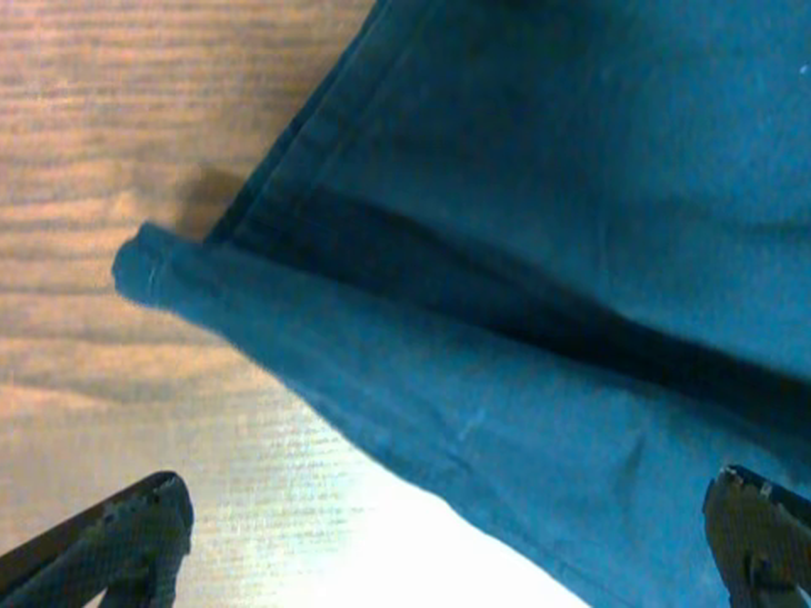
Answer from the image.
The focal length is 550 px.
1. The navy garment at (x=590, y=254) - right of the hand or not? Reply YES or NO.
YES
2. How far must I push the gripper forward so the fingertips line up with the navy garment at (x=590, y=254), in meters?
0.107 meters.
